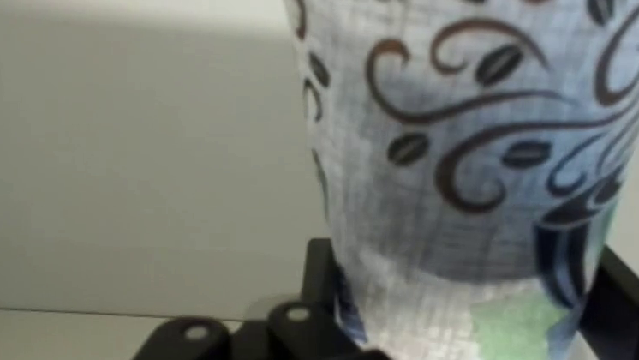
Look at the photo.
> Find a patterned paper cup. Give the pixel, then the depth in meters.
x=486, y=78, 0.090m
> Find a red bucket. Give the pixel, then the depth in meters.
This image doesn't seem to have a red bucket in it.
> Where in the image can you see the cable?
There isn't a cable in this view.
